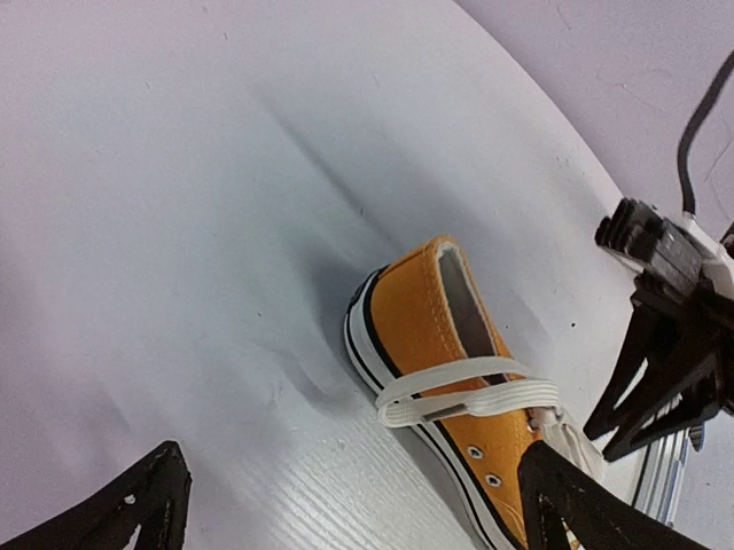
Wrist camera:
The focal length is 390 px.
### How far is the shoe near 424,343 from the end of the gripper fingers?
Approximately 3.2 in

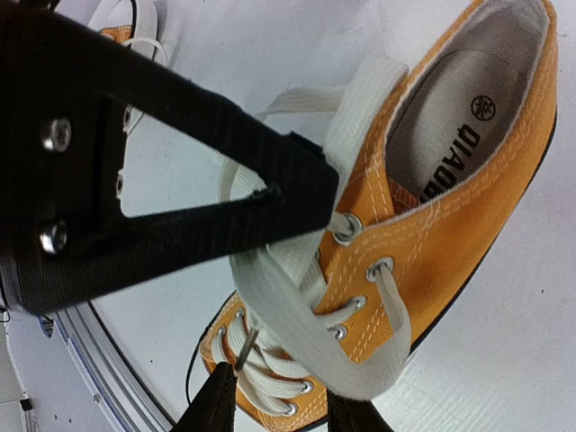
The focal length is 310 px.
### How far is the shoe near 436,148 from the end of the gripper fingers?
Approximately 4.2 in

